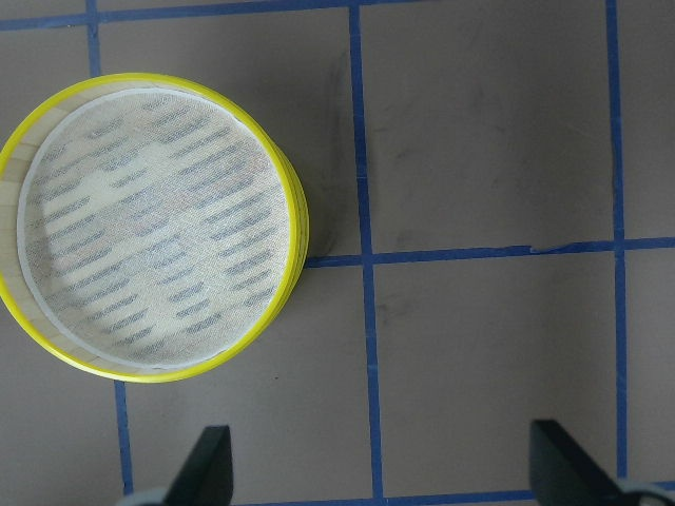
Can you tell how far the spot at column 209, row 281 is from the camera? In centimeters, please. The distance from the camera to the spot at column 209, row 281 is 37.4 cm.
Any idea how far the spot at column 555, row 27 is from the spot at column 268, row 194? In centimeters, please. The distance from the spot at column 555, row 27 to the spot at column 268, row 194 is 30.7 cm.
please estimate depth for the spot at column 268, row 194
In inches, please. The depth of the spot at column 268, row 194 is 14.5 in.
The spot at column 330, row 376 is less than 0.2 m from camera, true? no
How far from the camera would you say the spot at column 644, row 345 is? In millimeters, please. The spot at column 644, row 345 appears at a camera distance of 464 mm.
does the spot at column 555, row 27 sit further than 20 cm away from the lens yes
